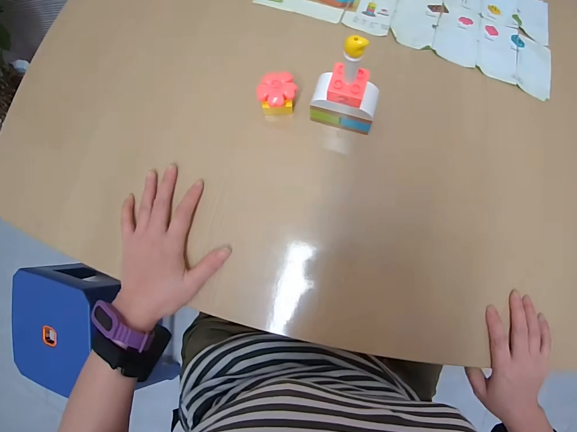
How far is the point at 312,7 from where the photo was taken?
0.40 meters

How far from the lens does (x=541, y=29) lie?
36.8 cm

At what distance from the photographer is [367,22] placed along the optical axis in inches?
15.17

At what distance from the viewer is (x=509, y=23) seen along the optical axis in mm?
371

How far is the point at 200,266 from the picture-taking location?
0.34 meters

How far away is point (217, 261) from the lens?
0.35 m

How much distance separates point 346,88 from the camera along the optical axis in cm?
29.4

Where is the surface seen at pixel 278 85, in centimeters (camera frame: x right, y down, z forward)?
(-1.2, -12.9, 34.0)

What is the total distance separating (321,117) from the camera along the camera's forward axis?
352 mm

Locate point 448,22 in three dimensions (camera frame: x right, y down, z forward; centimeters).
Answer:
(20.0, -25.1, 37.8)

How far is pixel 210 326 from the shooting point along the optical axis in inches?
19.23

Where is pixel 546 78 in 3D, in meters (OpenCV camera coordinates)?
(0.339, -0.181, 0.357)
